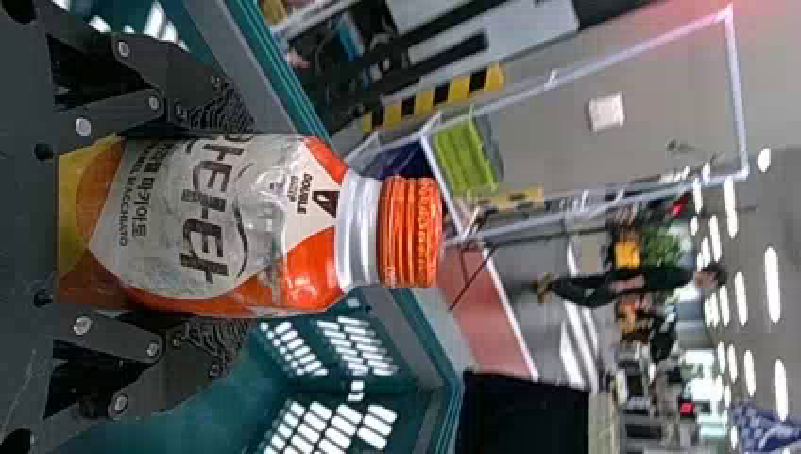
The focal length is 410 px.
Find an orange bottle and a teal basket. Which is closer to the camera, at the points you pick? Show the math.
Orange bottle: at (229, 226), depth ≈ 12.3 cm
Teal basket: at (342, 383), depth ≈ 47.7 cm
Comparison: 12.3 < 47.7
Answer: orange bottle
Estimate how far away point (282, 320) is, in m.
0.450
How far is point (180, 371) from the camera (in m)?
0.131
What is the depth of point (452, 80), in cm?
198.0
